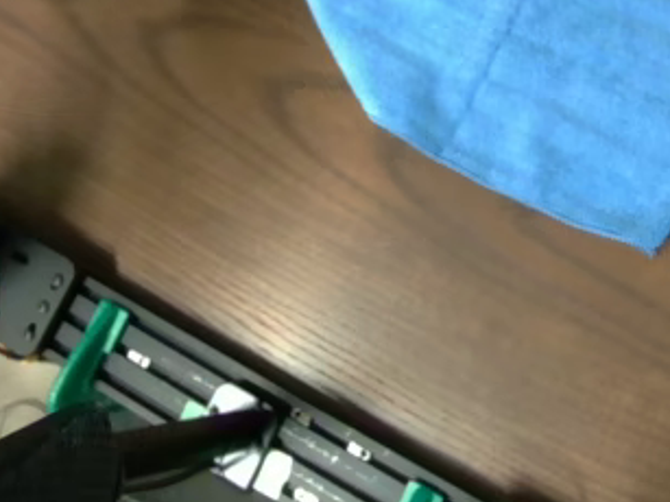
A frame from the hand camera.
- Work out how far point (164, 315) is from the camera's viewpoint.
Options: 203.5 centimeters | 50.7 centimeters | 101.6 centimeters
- 50.7 centimeters
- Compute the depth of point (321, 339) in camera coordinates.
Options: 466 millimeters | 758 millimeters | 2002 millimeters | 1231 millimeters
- 466 millimeters
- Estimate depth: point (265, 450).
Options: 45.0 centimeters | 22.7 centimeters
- 45.0 centimeters
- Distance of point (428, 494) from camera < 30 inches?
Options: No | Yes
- Yes
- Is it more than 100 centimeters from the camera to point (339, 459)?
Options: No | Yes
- No
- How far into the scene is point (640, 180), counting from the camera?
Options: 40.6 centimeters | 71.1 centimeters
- 40.6 centimeters
